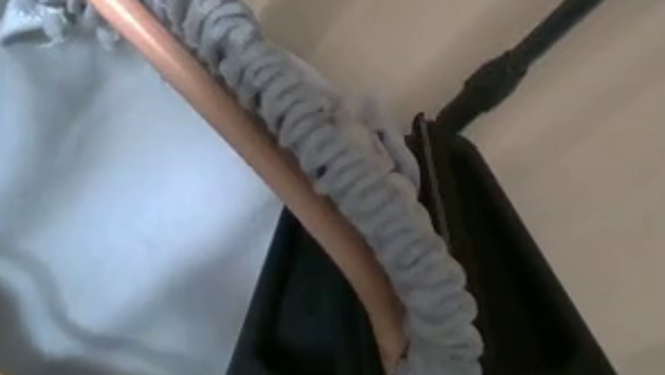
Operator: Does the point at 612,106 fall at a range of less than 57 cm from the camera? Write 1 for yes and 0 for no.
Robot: 0
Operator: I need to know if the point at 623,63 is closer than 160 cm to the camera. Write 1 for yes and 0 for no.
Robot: 1
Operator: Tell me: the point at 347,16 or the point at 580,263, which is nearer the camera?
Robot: The point at 347,16.
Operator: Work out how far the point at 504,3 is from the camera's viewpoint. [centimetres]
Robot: 86.4 cm.
